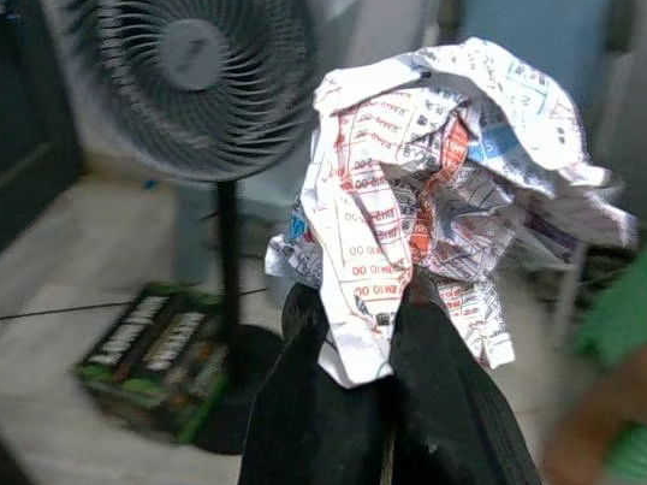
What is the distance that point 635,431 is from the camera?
81.5cm

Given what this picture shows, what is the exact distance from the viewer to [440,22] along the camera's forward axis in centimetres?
103.6

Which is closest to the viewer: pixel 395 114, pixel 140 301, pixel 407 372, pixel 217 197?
pixel 407 372

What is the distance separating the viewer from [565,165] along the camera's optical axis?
8.3 cm

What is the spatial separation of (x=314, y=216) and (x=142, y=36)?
46.8 cm

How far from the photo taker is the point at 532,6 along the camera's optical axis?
941mm

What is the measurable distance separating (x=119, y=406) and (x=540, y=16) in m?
1.041

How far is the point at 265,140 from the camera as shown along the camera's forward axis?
1.660 feet

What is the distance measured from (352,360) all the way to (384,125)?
0.129ft

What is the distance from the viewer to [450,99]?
8.3cm

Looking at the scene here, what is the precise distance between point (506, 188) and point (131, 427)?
0.909 metres

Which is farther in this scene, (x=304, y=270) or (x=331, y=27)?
(x=331, y=27)

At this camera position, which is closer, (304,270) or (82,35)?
(304,270)

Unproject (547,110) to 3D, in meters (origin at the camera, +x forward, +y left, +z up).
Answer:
(0.086, -0.039, 0.023)

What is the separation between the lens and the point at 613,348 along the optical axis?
0.936 m

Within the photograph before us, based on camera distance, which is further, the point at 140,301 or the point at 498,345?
the point at 140,301

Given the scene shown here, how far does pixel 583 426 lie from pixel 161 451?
73.2 cm

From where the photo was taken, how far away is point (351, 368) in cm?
6.0

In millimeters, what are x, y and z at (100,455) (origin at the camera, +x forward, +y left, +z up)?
(832, 383, -366)

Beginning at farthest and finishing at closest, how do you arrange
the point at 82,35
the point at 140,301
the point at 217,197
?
1. the point at 140,301
2. the point at 217,197
3. the point at 82,35

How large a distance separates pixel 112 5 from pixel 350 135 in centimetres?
46.7

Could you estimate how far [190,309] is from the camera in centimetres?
88.6

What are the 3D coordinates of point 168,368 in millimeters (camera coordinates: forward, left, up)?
(797, 253, -207)
